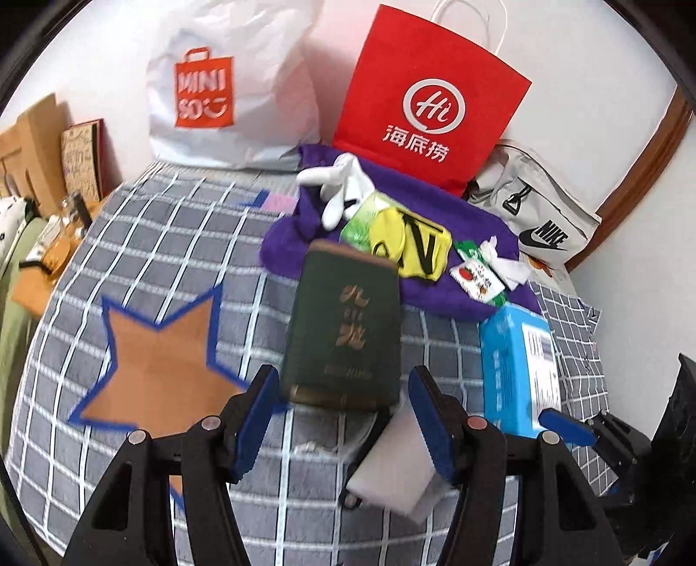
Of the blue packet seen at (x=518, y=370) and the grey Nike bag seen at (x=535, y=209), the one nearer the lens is the blue packet.
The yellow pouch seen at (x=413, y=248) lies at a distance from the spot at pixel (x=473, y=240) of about 17.6 centimetres.
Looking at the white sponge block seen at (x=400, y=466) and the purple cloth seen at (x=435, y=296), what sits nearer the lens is the white sponge block.
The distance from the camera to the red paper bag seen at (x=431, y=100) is 26.4 centimetres.
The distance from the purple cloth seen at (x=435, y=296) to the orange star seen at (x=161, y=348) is 26.0 centimetres.
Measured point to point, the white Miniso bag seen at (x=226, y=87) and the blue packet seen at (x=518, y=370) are 41.3 centimetres apart.
